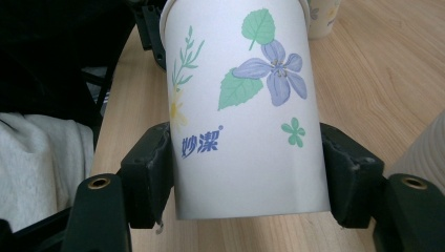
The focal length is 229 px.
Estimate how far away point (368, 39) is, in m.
0.297
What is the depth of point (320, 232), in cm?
17.4
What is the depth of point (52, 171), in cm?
24.4
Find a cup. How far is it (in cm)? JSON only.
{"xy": [246, 94], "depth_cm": 7.3}
